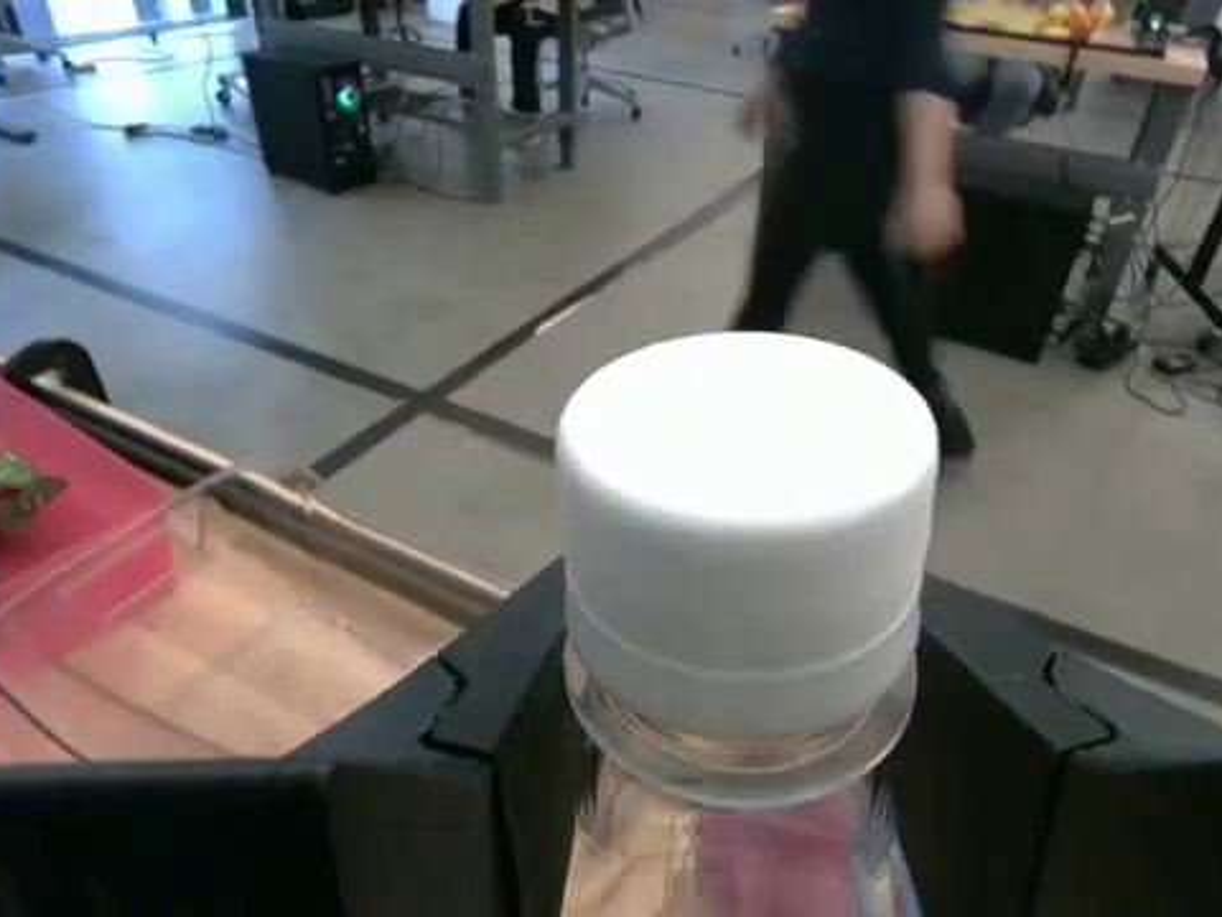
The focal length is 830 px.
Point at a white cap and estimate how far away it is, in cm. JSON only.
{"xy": [749, 441], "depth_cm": 5.7}
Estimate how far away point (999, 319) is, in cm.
251.5
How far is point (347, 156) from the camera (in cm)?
340.0
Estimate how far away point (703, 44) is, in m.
5.522
